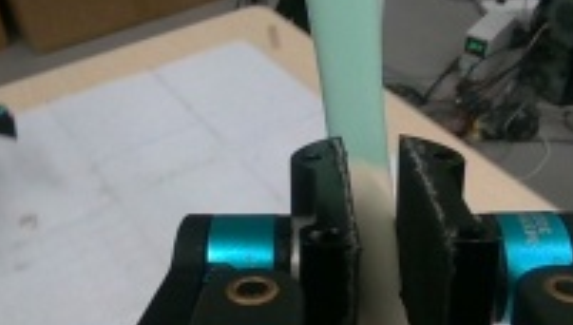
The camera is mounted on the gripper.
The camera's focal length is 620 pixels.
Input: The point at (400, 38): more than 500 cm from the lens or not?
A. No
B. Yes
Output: A
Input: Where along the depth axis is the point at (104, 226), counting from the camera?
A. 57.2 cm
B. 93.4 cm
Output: A
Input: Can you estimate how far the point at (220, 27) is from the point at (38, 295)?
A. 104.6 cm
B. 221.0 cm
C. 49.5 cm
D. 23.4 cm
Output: C
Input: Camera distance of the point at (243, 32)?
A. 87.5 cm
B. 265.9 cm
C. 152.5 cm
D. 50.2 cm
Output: A
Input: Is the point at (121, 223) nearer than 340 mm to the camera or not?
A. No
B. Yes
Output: A
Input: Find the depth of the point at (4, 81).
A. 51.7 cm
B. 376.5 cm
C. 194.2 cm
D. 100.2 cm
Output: C
